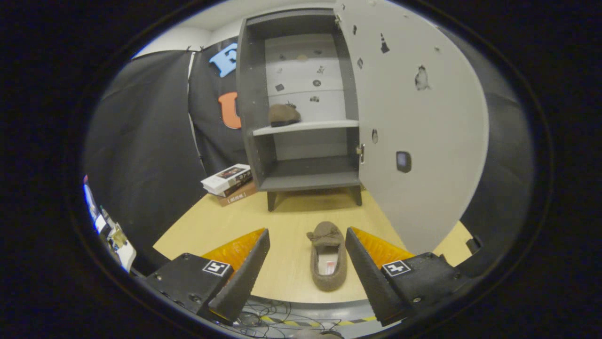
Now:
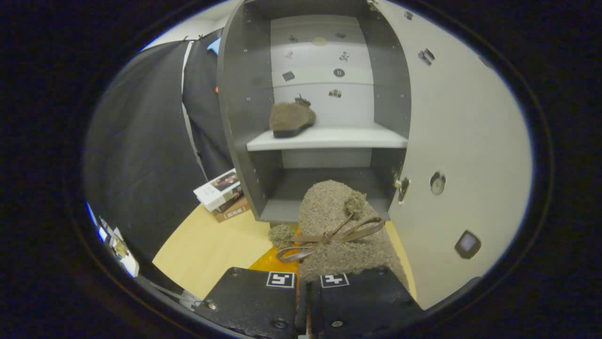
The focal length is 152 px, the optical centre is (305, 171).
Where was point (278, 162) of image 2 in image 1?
[272, 153]
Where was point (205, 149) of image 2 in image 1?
[207, 152]
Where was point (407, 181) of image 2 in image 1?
[363, 145]
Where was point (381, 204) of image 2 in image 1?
[354, 174]
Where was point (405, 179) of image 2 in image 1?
[361, 145]
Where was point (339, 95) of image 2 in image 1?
[318, 100]
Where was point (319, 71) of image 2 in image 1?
[302, 83]
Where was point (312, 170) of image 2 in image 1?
[300, 159]
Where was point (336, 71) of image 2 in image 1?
[314, 82]
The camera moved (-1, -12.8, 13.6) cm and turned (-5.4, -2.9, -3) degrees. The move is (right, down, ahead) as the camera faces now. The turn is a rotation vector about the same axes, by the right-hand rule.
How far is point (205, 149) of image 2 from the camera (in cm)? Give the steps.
Match in image 1: (207, 152)
Lens distortion: too large to triangulate
Depth ≈ 80.2 cm
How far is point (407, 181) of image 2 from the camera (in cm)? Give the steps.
Match in image 1: (363, 145)
Lens distortion: too large to triangulate
Depth ≈ 24.8 cm
